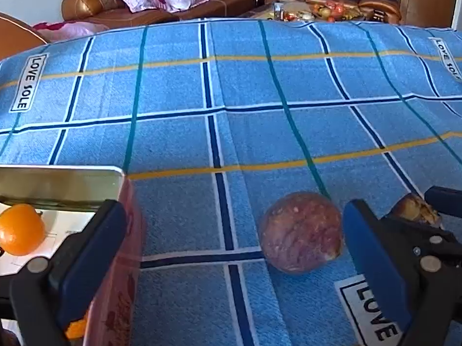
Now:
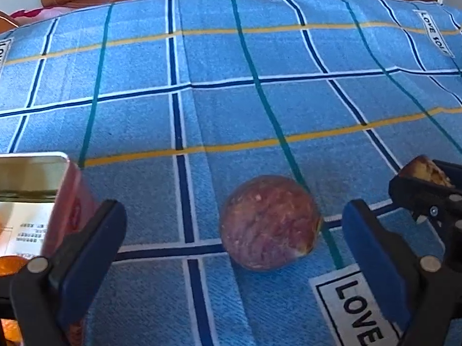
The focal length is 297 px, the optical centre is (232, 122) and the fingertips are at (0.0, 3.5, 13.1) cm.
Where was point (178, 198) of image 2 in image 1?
[218, 211]
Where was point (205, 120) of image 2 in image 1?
[239, 142]
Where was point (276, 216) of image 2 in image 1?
[311, 225]
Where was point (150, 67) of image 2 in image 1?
[186, 90]
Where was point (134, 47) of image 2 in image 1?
[170, 69]
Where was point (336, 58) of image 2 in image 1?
[357, 85]
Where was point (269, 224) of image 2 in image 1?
[305, 232]
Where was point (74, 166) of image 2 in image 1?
[127, 180]
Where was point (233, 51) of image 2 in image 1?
[263, 77]
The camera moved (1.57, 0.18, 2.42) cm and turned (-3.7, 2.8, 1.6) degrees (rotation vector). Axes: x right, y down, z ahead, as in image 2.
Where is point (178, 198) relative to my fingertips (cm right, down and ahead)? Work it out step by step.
Same point in image 1: (218, 211)
Lens distortion: small
Corrected for the turn = (218, 211) rotated by (3.7, -2.8, -1.6) degrees = (206, 191)
Disparity in x = 206 - 178 = 28 px
Pixels from centre = 206 - 232 = -26 px
Depth = (focal length * move right - pixels from centre * move ahead) / disparity = (297 * 1.57 - (-26) * 2.42) / 28 = (466.29 - (-62.92)) / 28 = 529.21 / 28 = 18.9 cm
Right of the camera: about -3.6 cm
Down from the camera: about 5.0 cm
From the fingertips = (right, down, depth) - fingertips = (-3.6, 5.0, 18.9) - (0.0, 3.5, 13.1) = (-3.6, 1.5, 5.8) cm
Between the fingers? no
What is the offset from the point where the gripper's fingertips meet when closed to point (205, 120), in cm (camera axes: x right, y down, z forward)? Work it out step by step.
Same point in image 1: (239, 142)
Lens distortion: small
Corrected for the turn = (239, 142) rotated by (3.7, -2.8, -1.6) degrees = (225, 123)
Disparity in x = 225 - 205 = 20 px
Pixels from centre = 225 - 232 = -7 px
Depth = (focal length * move right - pixels from centre * move ahead) / disparity = (297 * 1.57 - (-7) * 2.42) / 20 = (466.29 - (-16.94)) / 20 = 483.23 / 20 = 24.2 cm
Right of the camera = (x - centre x) * depth / focal length = (205 - 232) * 24.2 / 297 = -2.2 cm
Down from the camera = (y - centre y) * depth / focal length = (120 - 122) * 24.2 / 297 = -0.2 cm
From the fingertips = (right, down, depth) - fingertips = (-2.2, -0.2, 24.2) - (0.0, 3.5, 13.1) = (-2.2, -3.7, 11.1) cm
Between the fingers? no
